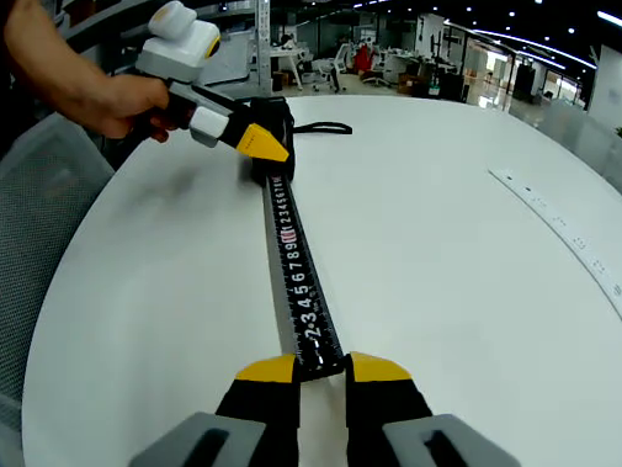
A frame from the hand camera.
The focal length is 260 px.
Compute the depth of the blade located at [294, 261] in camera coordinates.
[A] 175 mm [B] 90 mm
A
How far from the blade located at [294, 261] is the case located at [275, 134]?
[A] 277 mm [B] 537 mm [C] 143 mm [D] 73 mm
C
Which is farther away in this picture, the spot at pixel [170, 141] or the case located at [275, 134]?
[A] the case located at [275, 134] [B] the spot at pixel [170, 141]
B
